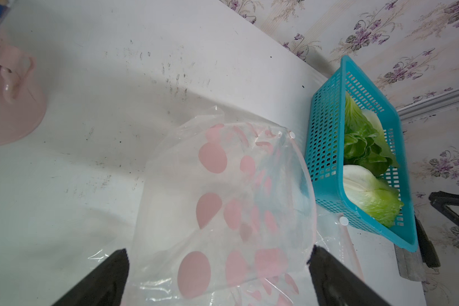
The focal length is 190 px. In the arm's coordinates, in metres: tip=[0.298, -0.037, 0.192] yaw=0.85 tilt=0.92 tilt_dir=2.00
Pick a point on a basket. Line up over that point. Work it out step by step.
Basket: pixel (319, 138)
Where the gripper would land: (155, 236)
Offset right in the picture ≈ 0.318 m
Offset up in the picture ≈ 0.178 m
Picture right, in the arm's axes = (cos(yaw), sin(yaw)) = (cos(0.85), sin(0.85)) = (0.660, 0.751)
Picture up, in the arm's axes = (-sin(yaw), cos(yaw)) = (-0.751, 0.660)
Move = offset right * picture right + offset up * picture up = 0.318 * (0.660, 0.751) + 0.178 * (-0.751, 0.660) = (0.076, 0.356) m
New position = tip + move = (0.298, -0.037) + (0.076, 0.356) = (0.374, 0.319) m
Length of the move = sqrt(0.076^2 + 0.356^2) = 0.364 m
Lined up to begin with (within 0.02 m)? 0.364 >= 0.02, so no
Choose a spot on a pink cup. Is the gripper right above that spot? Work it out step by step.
Pink cup: pixel (0, 97)
Where the gripper would land: (155, 236)
Offset right in the picture ≈ -0.148 m
Offset up in the picture ≈ 0.107 m
Picture right, in the arm's axes = (cos(yaw), sin(yaw)) = (cos(0.85), sin(0.85)) = (0.660, 0.751)
Picture up, in the arm's axes = (-sin(yaw), cos(yaw)) = (-0.751, 0.660)
Move = offset right * picture right + offset up * picture up = -0.148 * (0.660, 0.751) + 0.107 * (-0.751, 0.660) = (-0.178, -0.041) m
New position = tip + move = (0.298, -0.037) + (-0.178, -0.041) = (0.120, -0.078) m
Length of the move = sqrt((-0.178)^2 + (-0.041)^2) = 0.183 m
Lined up (within 0.02 m)? 0.183 >= 0.02, so no
